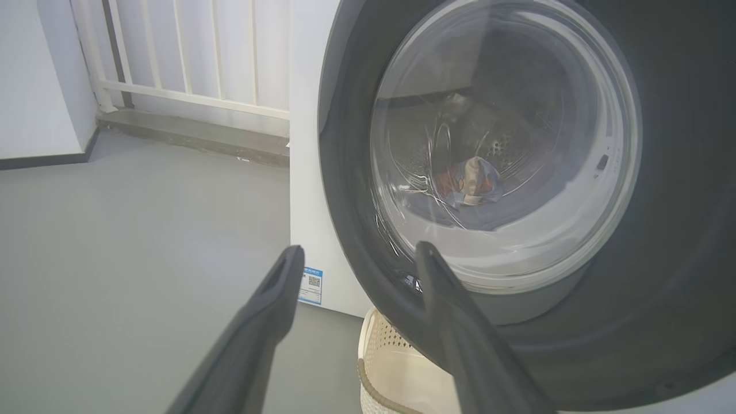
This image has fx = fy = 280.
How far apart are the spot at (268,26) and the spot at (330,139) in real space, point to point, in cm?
Around 103.7cm.
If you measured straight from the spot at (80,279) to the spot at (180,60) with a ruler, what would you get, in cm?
It comes to 106.6cm.
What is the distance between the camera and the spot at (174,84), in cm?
Approximately 130.6cm.
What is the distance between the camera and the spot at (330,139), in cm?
About 43.0cm.
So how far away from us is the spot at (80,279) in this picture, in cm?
Approximately 65.2cm.
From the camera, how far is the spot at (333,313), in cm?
68.1cm from the camera.
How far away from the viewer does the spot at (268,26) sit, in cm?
Estimated at 112.9cm.
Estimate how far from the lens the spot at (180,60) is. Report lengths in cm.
Roughly 123.9cm from the viewpoint.
